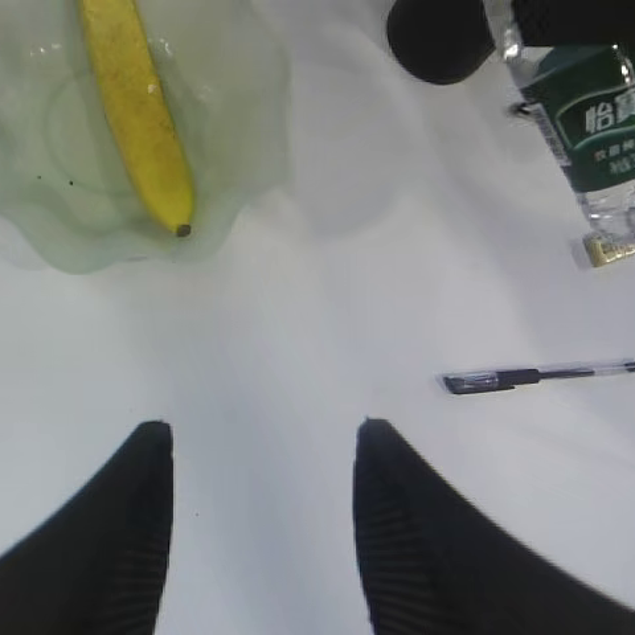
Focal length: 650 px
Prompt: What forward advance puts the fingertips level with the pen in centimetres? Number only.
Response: 29.5

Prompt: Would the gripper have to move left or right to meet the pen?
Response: right

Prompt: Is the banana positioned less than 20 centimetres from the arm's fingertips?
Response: no

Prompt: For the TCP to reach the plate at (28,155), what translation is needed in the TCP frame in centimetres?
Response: 14.6 to the left; 0.8 up; 31.4 forward

